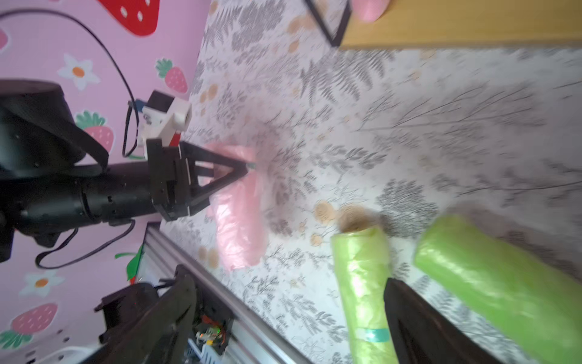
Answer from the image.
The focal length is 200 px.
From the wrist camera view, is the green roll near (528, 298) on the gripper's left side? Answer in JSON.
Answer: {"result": false}
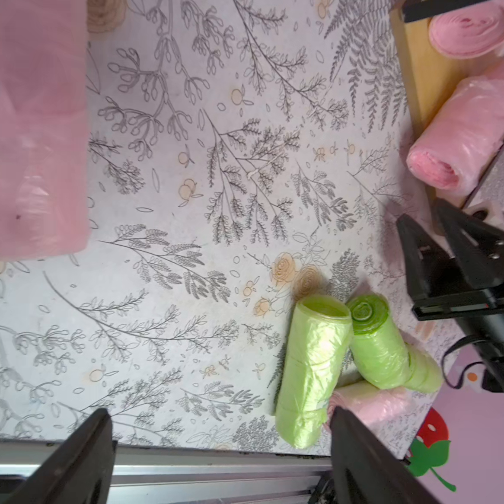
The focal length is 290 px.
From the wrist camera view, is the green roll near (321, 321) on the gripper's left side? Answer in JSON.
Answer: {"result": false}
